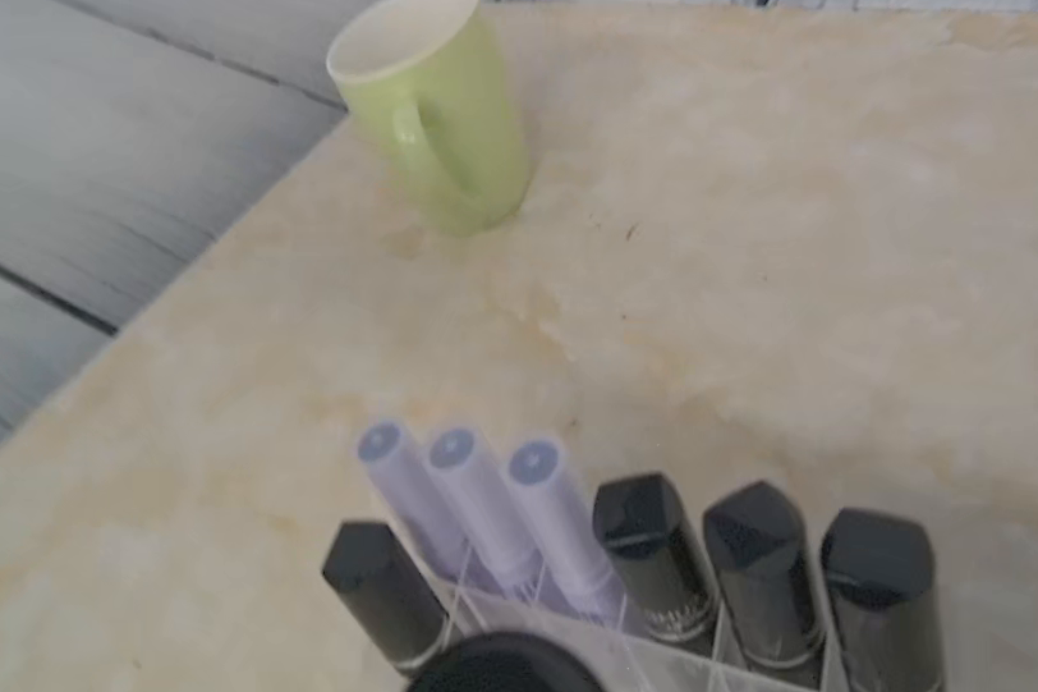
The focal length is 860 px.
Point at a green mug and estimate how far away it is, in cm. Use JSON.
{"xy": [445, 86], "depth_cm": 38.3}
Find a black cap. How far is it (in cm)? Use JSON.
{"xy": [752, 522], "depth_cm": 17.4}
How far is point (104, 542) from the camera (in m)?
0.388
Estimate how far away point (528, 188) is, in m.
0.445
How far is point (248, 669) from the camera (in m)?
0.313
